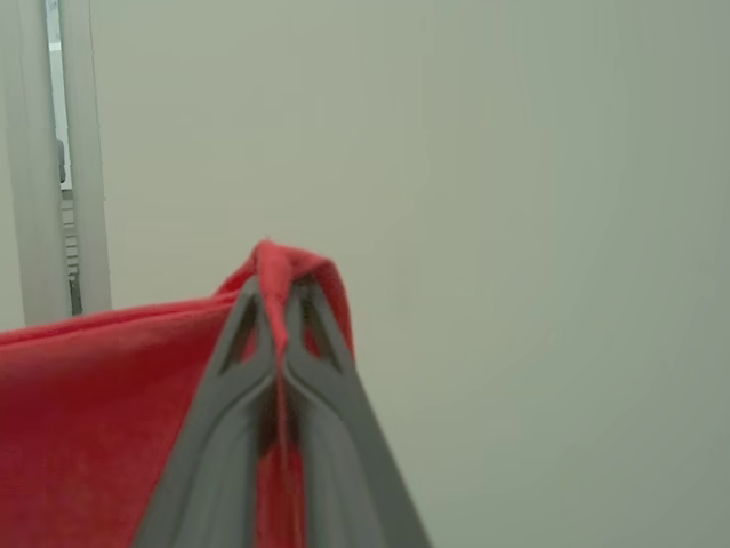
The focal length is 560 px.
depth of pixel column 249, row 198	49 centimeters
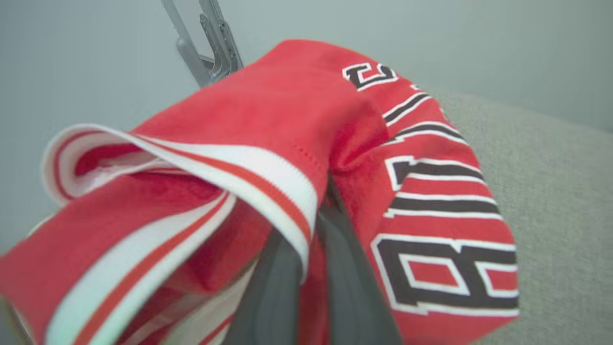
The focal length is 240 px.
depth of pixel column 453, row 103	23 centimeters
